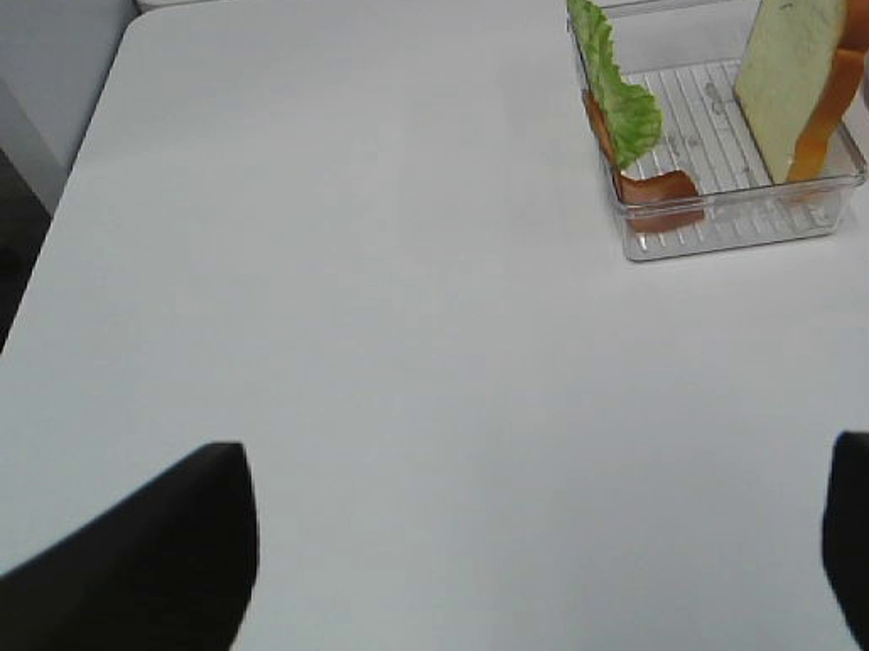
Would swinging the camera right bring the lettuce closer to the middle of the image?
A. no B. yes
B
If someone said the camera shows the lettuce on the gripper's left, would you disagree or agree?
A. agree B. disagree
B
